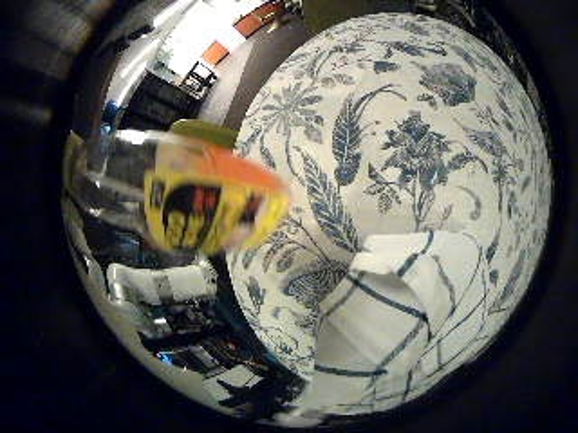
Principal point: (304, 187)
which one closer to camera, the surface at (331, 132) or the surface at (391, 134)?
surface at (391, 134)
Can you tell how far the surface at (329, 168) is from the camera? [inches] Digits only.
5.6
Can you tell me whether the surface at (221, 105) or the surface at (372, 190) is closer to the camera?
surface at (372, 190)
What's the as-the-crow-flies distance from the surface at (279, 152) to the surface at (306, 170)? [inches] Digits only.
1.9
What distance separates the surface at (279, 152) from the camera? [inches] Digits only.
6.9
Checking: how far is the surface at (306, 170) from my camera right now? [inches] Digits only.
6.0
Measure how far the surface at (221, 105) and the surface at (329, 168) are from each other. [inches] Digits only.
109.6
